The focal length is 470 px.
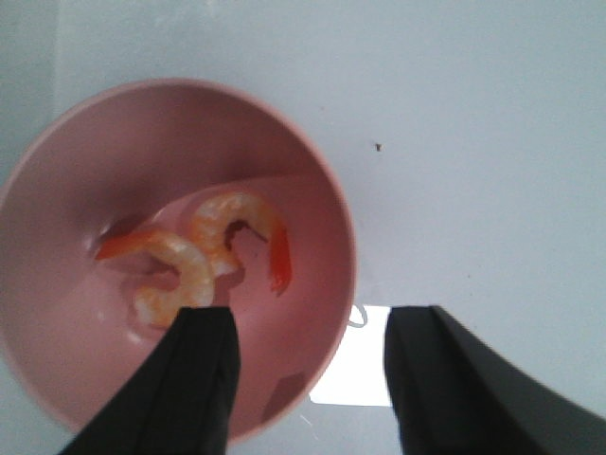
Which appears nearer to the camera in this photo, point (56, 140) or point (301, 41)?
point (56, 140)

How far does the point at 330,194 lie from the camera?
183 mm

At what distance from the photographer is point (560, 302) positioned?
0.238 metres

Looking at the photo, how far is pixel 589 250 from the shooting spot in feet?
0.782

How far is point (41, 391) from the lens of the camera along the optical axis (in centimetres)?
17.2

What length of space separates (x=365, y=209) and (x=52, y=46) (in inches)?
6.75

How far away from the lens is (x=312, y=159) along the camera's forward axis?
180 millimetres

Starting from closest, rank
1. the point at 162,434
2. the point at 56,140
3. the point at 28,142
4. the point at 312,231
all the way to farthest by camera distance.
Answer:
1. the point at 162,434
2. the point at 56,140
3. the point at 312,231
4. the point at 28,142

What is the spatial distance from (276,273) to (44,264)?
3.83 inches

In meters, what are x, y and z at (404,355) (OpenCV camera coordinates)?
(0.021, 0.028, 0.093)

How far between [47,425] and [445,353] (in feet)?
0.710

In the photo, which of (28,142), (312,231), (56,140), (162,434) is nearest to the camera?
(162,434)

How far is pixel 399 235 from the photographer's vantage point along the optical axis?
23.4cm

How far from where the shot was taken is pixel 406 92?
0.234 metres

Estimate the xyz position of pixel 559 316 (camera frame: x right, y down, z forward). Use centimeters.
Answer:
(13.1, 5.0, 23.8)

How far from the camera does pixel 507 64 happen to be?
0.236 m

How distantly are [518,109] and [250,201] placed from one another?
14.2 centimetres

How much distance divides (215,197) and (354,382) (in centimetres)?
11.5

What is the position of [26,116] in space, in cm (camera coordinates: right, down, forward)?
(-13.2, -4.8, 22.7)

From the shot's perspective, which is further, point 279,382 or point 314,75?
point 314,75

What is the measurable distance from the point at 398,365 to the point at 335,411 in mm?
151

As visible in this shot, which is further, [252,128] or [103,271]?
[103,271]

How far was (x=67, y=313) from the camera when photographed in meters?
0.198
